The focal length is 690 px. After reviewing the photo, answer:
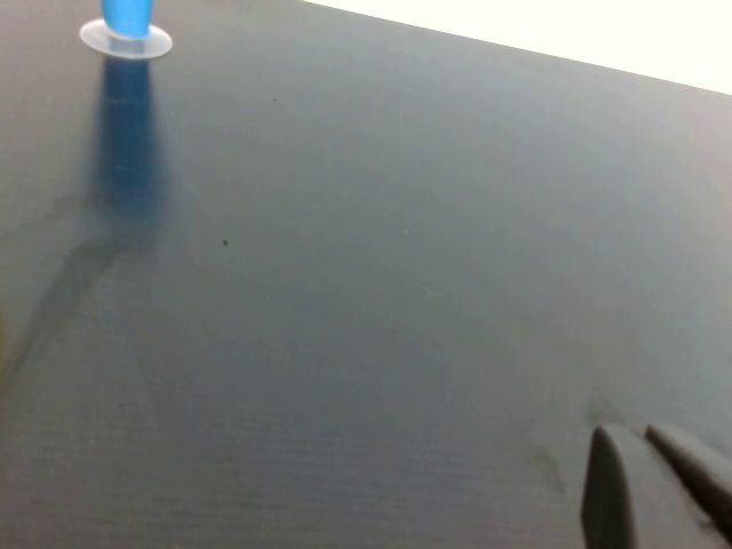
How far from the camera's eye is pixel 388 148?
0.40m

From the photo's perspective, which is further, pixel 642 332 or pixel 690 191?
pixel 690 191

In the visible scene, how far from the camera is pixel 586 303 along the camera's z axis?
333 mm

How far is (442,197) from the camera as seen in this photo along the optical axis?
375mm

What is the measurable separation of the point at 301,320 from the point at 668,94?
430mm

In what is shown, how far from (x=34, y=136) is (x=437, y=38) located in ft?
1.07

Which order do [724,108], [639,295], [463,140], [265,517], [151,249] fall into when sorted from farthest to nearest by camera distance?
[724,108]
[463,140]
[639,295]
[151,249]
[265,517]

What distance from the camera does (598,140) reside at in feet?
1.55

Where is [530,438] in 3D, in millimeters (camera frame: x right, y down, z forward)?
(65, 59, 263)

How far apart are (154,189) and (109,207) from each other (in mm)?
25

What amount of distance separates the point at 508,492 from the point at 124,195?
20.8 centimetres

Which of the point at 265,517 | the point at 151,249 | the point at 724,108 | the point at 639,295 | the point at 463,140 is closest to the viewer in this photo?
the point at 265,517

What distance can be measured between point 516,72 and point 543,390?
0.32 meters

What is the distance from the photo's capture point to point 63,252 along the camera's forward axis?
0.917ft

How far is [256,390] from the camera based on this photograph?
0.25 meters

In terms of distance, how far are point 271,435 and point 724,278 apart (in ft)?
0.90

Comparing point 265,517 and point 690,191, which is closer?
point 265,517

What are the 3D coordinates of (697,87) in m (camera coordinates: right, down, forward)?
(0.290, -0.167, 0.595)

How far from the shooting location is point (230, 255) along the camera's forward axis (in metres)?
0.30

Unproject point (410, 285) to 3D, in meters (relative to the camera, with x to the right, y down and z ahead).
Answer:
(0.024, 0.001, 0.313)

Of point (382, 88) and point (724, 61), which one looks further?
point (724, 61)

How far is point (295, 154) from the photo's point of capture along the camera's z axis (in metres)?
0.37

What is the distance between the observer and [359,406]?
0.838 ft
